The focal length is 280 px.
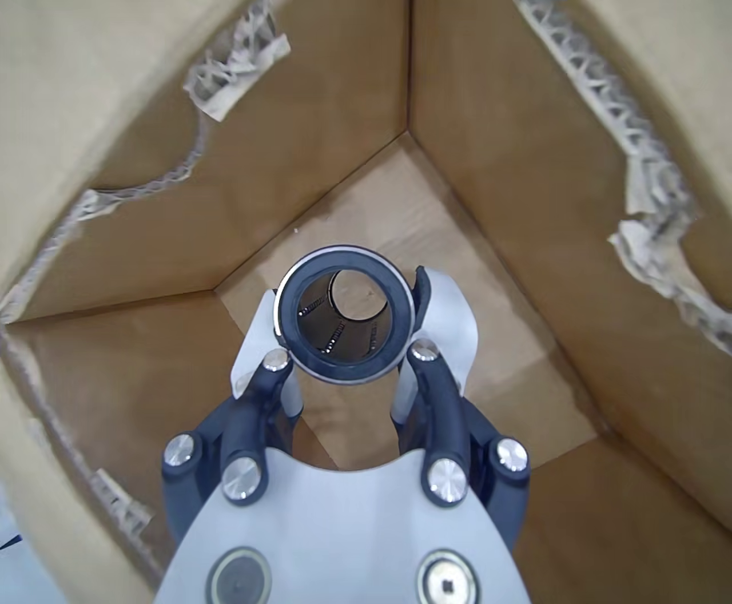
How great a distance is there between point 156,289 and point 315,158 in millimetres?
136

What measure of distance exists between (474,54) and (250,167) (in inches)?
4.10

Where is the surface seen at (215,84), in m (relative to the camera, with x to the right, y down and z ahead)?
(-0.044, -0.065, 0.082)

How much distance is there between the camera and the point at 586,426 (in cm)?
20.1

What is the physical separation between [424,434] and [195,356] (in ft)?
0.593

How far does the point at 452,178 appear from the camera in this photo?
0.622 feet

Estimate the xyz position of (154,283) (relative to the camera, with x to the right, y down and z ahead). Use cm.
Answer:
(-12.8, -0.4, 17.2)

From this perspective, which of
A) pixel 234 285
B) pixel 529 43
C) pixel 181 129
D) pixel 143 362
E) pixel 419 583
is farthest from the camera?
pixel 234 285

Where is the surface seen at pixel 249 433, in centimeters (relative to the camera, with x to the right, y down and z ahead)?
(-2.7, 3.6, 6.7)

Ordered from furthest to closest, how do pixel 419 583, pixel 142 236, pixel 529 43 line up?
1. pixel 142 236
2. pixel 529 43
3. pixel 419 583

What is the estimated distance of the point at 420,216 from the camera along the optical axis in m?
0.211

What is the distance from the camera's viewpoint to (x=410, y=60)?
0.132 m

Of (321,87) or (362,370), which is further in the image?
(321,87)

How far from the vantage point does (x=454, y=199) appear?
0.204m

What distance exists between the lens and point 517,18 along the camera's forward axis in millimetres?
63

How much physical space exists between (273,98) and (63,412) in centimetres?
16.2

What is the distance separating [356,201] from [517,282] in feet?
0.457

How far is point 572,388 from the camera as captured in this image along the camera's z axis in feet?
0.655

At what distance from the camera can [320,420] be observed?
0.804ft

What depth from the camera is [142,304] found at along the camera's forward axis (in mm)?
181

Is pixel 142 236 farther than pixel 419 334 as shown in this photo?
Yes

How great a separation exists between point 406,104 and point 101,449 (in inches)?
9.87

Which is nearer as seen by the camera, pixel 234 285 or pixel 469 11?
pixel 469 11
